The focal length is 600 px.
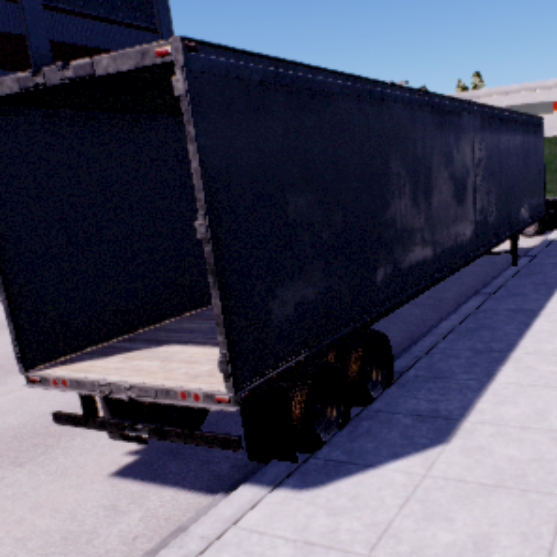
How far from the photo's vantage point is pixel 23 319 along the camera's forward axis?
6.57 m

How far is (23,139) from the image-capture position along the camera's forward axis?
21.8ft

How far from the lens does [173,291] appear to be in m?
8.31

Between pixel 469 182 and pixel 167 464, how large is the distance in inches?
281

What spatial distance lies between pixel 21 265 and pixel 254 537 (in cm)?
369

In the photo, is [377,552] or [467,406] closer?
[377,552]

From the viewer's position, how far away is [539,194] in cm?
1643

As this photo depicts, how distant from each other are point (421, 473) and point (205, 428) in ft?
11.0

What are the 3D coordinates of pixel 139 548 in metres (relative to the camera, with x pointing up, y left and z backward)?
(-2.39, 1.18, -5.34)

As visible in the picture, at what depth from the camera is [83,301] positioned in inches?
282

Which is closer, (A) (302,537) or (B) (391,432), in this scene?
(A) (302,537)

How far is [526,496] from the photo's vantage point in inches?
183

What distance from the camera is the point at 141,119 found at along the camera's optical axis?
7892 mm

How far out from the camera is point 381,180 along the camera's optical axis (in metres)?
7.46

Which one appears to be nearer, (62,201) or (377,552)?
(377,552)

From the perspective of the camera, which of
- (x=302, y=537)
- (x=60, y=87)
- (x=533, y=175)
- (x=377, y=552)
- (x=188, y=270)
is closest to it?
(x=377, y=552)

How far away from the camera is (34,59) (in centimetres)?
2821

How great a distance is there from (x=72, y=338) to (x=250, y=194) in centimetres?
302

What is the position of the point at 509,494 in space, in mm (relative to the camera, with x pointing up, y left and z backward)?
(-1838, -1968, -4729)

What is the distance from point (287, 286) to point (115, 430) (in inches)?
88.7

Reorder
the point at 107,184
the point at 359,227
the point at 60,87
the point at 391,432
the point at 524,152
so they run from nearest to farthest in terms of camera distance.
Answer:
the point at 60,87, the point at 391,432, the point at 359,227, the point at 107,184, the point at 524,152

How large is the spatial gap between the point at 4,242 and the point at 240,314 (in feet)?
9.06

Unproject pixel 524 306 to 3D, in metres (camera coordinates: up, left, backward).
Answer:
(-0.54, -4.70, -10.82)
